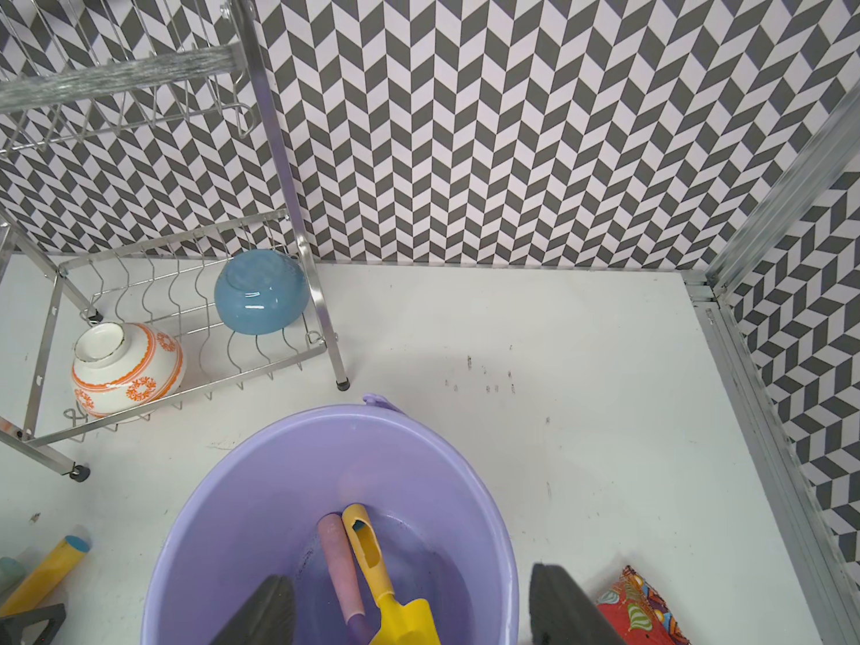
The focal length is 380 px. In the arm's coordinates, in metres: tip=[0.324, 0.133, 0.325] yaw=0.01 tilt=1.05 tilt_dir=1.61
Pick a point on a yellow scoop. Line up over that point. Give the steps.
Yellow scoop: at (396, 631)
Spot straight below the gripper: (409, 624)
Offset right in the picture ≈ -0.009 m
Offset up in the picture ≈ -0.005 m
Picture right, in the arm's axes = (cos(yaw), sin(yaw)) = (cos(0.01), sin(0.01)) = (1.000, 0.010)
Picture up, in the arm's axes = (-sin(yaw), cos(yaw)) = (-0.010, 1.000)
Move = offset right × picture right + offset up × picture up = -0.009 × (1.000, 0.010) + (-0.005) × (-0.010, 1.000) = (-0.009, -0.005) m
Goal = tip + move = (0.324, 0.133) + (-0.009, -0.005) = (0.315, 0.128) m
Length of the move = √((-0.009)² + (-0.005)²) = 0.010 m
Lined up to begin with (within 0.02 m)? 0.010 < 0.02, so yes
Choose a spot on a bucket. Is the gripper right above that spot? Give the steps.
Bucket: at (224, 540)
Spot straight below the gripper: (409, 624)
Offset right in the picture ≈ -0.124 m
Offset up in the picture ≈ 0.041 m
Picture right, in the arm's axes = (cos(yaw), sin(yaw)) = (cos(0.01), sin(0.01)) = (1.000, 0.010)
Picture up, in the arm's axes = (-sin(yaw), cos(yaw)) = (-0.010, 1.000)
Move = offset right × picture right + offset up × picture up = -0.124 × (1.000, 0.010) + 0.041 × (-0.010, 1.000) = (-0.124, 0.040) m
Goal = tip + move = (0.324, 0.133) + (-0.124, 0.040) = (0.200, 0.173) m
Length of the move = √((-0.124)² + 0.040²) = 0.130 m
Lined up (within 0.02 m)? 0.130 ≥ 0.02, so no
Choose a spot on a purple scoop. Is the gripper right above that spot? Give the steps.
Purple scoop: at (338, 571)
Spot straight below the gripper: (409, 624)
Offset right in the picture ≈ -0.060 m
Offset up in the picture ≈ 0.036 m
Picture right, in the arm's axes = (cos(yaw), sin(yaw)) = (cos(0.01), sin(0.01)) = (1.000, 0.010)
Picture up, in the arm's axes = (-sin(yaw), cos(yaw)) = (-0.010, 1.000)
Move = offset right × picture right + offset up × picture up = -0.060 × (1.000, 0.010) + 0.036 × (-0.010, 1.000) = (-0.060, 0.035) m
Goal = tip + move = (0.324, 0.133) + (-0.060, 0.035) = (0.264, 0.168) m
Length of the move = √((-0.060)² + 0.035²) = 0.069 m
Lined up (within 0.02 m)? 0.069 ≥ 0.02, so no
